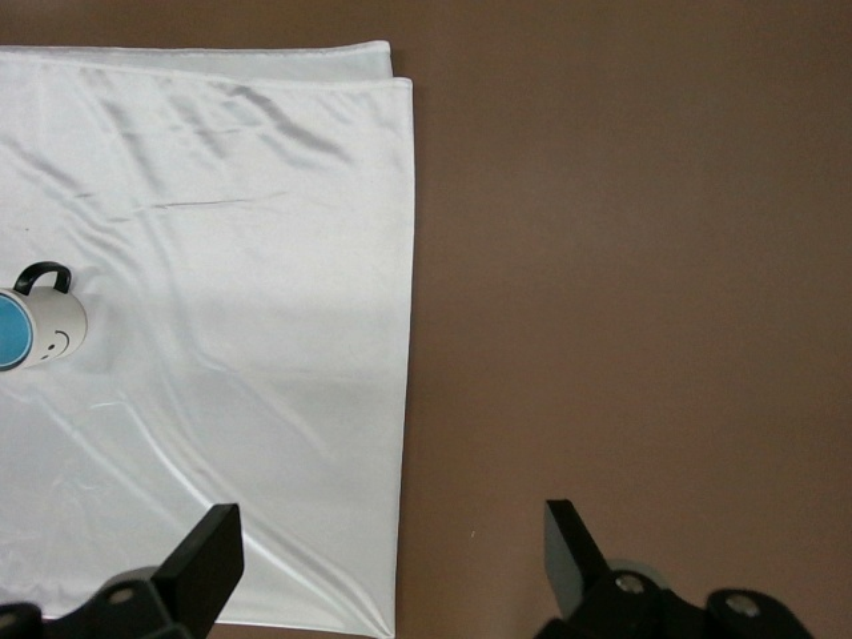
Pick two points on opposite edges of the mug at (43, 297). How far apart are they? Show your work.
Actual span: about 11.0 cm
Edges: (43, 262), (43, 361)
Span in pixels = 361 - 262 = 99 px
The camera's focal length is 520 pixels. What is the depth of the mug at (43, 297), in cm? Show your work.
Depth = focal length * actual span / span in pixels = 520 * 11.0 / 99 = 57.8 cm
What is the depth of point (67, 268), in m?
0.60
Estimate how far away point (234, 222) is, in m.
0.59
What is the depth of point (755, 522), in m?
0.62
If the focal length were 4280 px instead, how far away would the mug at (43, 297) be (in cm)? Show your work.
Depth = focal length * actual span / span in pixels = 4280 * 11.0 / 99 = 475.6 cm
